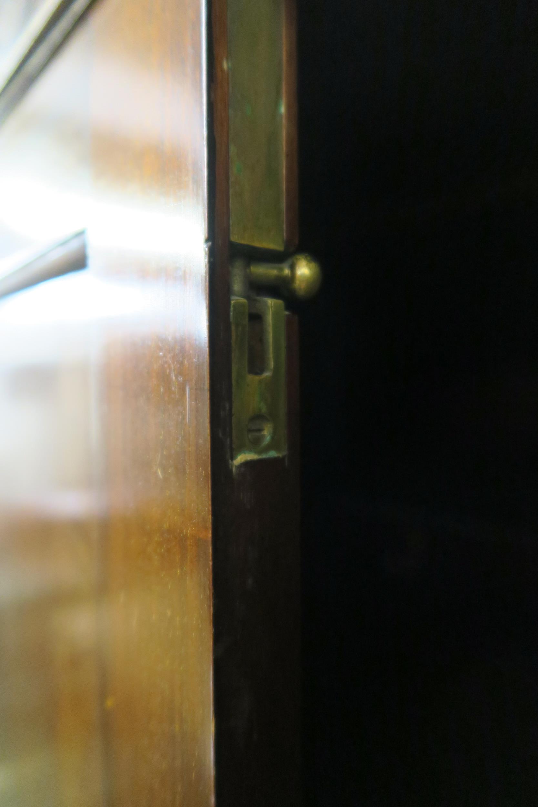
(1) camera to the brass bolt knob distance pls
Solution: Approximately 17.8 cm.
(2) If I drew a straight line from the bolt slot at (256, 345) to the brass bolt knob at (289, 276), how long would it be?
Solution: Roughly 2.1 cm.
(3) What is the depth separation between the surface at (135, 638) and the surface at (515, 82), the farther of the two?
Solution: 4.1 cm, approximately.
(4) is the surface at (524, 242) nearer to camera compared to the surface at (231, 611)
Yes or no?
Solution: No
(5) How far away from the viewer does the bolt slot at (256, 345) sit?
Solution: I'd say 17.6 cm.
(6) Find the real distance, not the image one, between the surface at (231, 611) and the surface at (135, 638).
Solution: Estimated: 4.4 cm.
